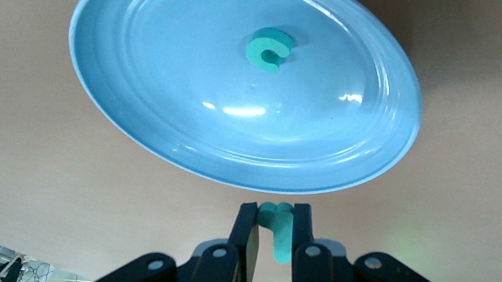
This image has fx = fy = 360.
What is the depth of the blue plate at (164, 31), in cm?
17.8
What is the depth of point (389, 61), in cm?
16.8
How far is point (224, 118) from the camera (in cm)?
24.4
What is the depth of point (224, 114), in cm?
24.2
